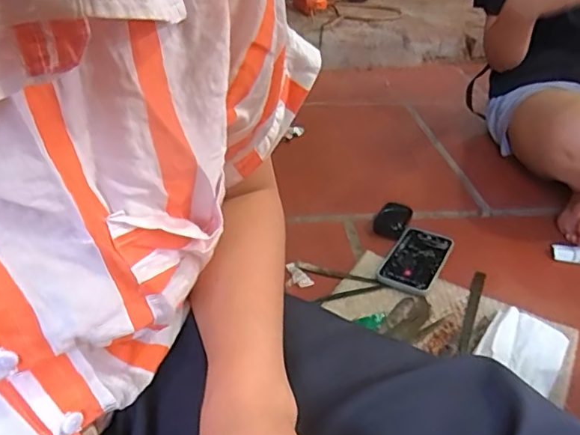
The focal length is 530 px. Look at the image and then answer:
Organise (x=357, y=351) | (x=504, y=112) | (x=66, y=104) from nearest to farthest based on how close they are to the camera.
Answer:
(x=66, y=104), (x=357, y=351), (x=504, y=112)

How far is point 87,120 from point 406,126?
1.088m

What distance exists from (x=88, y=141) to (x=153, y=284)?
7.6 cm

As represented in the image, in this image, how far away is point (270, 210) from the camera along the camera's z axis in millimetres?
400

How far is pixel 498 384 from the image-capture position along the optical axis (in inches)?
12.52

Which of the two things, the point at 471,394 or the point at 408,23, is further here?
the point at 408,23

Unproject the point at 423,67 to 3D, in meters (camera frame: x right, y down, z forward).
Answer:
(0.390, -0.439, 1.549)

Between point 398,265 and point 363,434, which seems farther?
point 398,265

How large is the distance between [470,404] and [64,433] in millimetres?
225

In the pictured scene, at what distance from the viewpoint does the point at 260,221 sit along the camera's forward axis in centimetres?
38.2

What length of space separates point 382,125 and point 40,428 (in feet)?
3.592

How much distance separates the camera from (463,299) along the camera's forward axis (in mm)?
747

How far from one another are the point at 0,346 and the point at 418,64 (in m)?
1.508

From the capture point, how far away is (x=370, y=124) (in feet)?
4.131

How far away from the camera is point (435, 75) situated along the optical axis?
153.6 cm

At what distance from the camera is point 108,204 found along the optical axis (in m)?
0.244

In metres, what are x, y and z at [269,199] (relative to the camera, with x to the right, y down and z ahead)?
(-0.016, -0.014, 0.406)

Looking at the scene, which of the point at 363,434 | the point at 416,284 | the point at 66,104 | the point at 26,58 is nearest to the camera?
the point at 26,58

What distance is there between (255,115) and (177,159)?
7.8 centimetres

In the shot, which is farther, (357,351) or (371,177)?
(371,177)

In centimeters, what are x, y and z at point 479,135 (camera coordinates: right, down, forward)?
(40.7, -17.6, 114.3)

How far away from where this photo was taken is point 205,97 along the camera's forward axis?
0.255m

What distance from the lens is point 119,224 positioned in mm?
244
